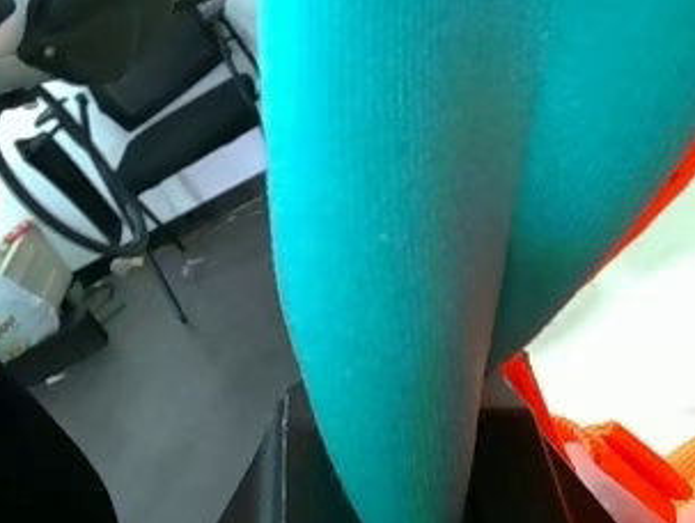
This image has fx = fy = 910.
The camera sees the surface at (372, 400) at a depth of 0.061 meters.
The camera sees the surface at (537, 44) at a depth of 0.060 meters.
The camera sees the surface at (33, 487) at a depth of 0.850 meters.
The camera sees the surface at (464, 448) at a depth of 0.065 meters.
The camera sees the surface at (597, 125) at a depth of 0.062 meters.
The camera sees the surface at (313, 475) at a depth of 0.068 meters.
